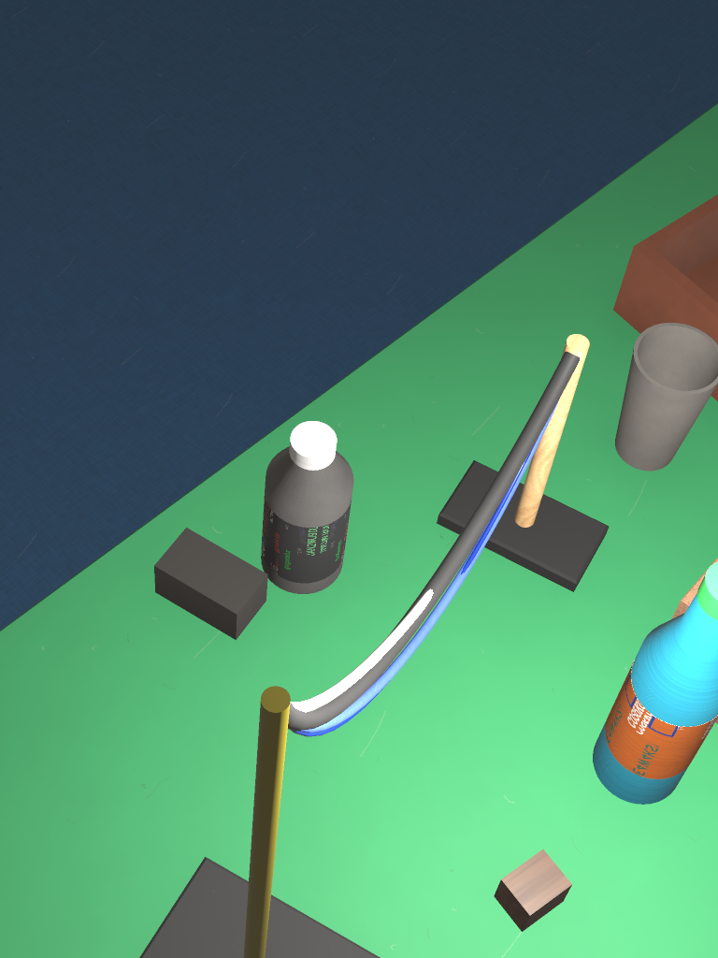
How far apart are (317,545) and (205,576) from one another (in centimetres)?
8.0

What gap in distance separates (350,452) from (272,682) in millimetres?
202

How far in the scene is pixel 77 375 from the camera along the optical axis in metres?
1.97

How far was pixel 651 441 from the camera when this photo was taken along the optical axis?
1.15 meters

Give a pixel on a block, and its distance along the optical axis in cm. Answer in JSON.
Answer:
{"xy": [210, 583], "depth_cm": 106.0}

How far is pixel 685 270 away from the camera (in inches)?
51.10

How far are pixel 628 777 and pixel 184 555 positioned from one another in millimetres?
331

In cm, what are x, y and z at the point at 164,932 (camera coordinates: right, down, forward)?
(-11.7, 27.2, 94.2)

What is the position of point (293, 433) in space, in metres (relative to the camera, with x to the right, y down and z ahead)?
(-0.042, -0.029, 1.003)

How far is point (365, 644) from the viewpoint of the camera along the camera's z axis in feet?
3.55

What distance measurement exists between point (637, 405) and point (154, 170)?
4.012 feet

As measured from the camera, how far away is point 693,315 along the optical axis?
3.955 ft

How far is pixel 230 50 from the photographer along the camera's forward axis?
234.7cm

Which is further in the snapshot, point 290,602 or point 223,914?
point 290,602

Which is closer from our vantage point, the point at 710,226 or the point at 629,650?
the point at 629,650

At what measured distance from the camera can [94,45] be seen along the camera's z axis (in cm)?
232.9

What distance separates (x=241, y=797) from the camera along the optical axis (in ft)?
3.32

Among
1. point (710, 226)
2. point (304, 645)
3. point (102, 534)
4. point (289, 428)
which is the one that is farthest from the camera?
point (102, 534)
